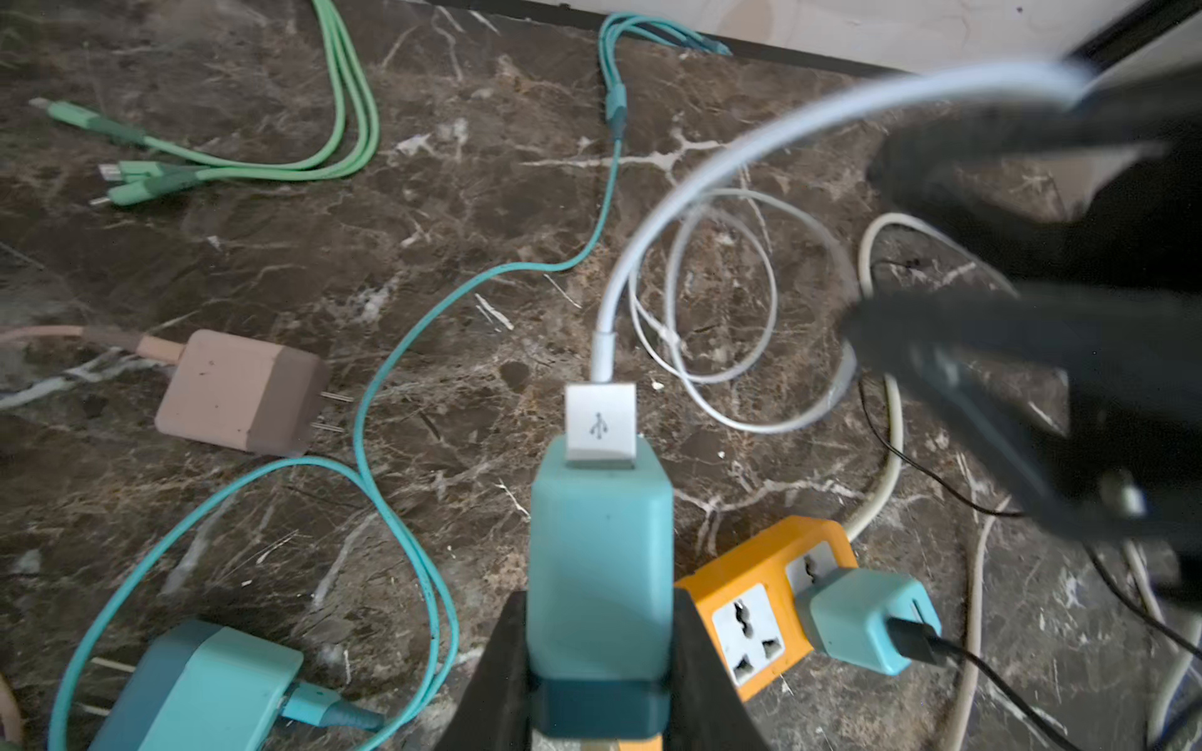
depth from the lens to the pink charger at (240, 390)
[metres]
0.166m
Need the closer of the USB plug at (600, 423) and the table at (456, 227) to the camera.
the USB plug
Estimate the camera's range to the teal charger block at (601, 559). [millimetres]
71mm
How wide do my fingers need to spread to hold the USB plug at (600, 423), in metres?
0.013m
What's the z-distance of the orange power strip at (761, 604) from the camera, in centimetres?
21.6cm
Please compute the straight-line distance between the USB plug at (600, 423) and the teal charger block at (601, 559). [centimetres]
2.2cm
